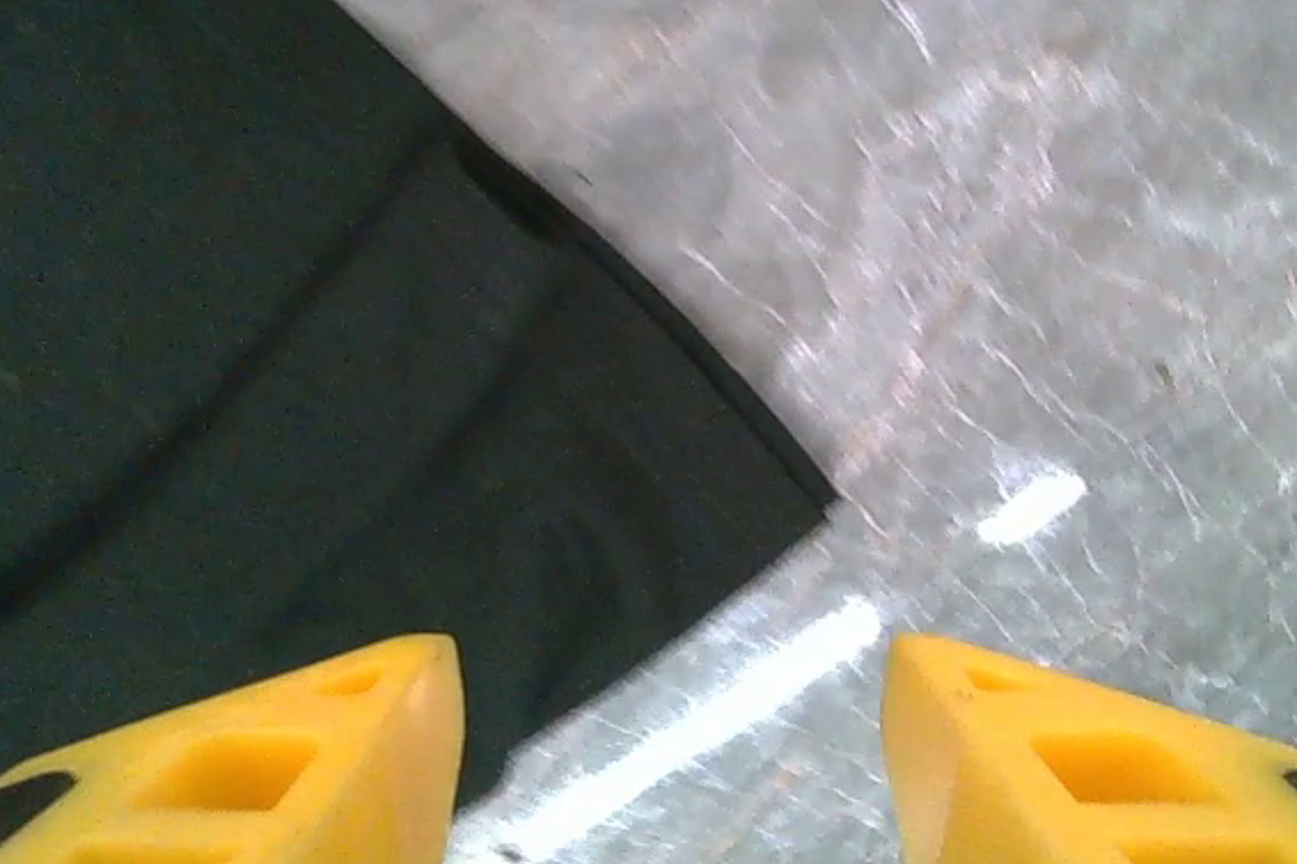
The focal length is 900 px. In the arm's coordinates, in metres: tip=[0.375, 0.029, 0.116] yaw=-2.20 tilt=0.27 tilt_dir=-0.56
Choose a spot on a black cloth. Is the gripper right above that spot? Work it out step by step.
Black cloth: at (296, 388)
Spot straight below the gripper: (681, 418)
Error right in the image ≈ -0.080 m
Error up in the image ≈ 0.008 m
Image right, in the arm's axes = (cos(yaw), sin(yaw)) = (cos(-2.20), sin(-2.20)) = (-0.589, -0.808)
Image up, in the arm's axes = (-sin(yaw), cos(yaw)) = (0.808, -0.589)
Move = error right × image right + error up × image up = -0.080 × (-0.589, -0.808) + 0.008 × (0.808, -0.589) = (0.054, 0.060) m
Goal = tip + move = (0.375, 0.029) + (0.054, 0.060) = (0.429, 0.089) m
Length of the move = √(0.054² + 0.060²) = 0.081 m
Lined up (within 0.02 m)? 0.081 ≥ 0.02, so no
